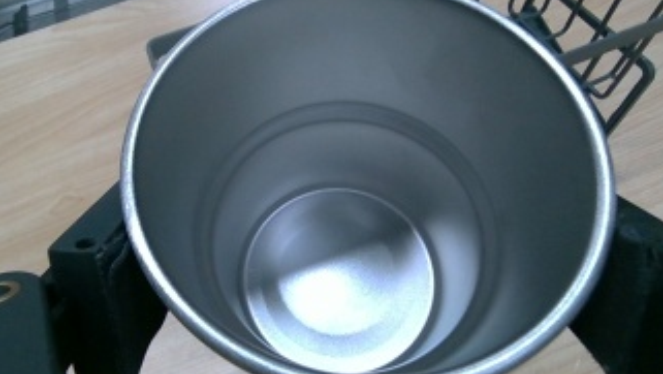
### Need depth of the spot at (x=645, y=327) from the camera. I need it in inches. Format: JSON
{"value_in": 2.8}

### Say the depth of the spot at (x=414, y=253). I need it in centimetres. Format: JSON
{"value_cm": 12.4}

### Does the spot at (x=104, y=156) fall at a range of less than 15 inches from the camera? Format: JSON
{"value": true}

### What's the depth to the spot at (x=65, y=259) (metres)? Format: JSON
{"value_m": 0.065}

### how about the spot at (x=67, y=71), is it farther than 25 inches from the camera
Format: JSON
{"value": false}

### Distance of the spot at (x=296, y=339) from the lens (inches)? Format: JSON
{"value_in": 4.4}

